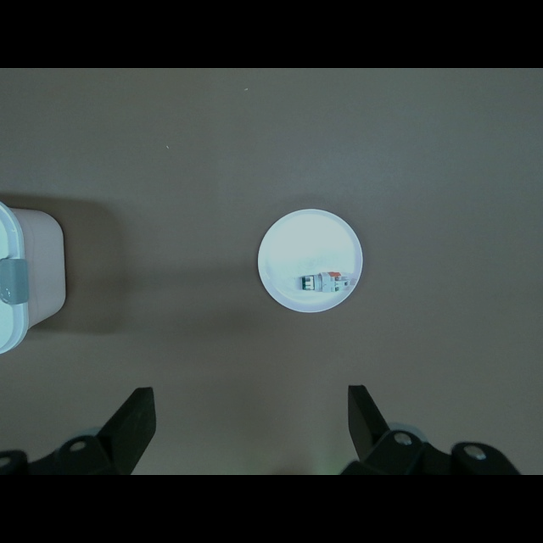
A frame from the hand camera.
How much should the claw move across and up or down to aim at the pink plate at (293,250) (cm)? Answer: right by 5.0 centimeters, then up by 5.1 centimeters
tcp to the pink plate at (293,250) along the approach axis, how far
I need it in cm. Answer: 43.4 centimeters
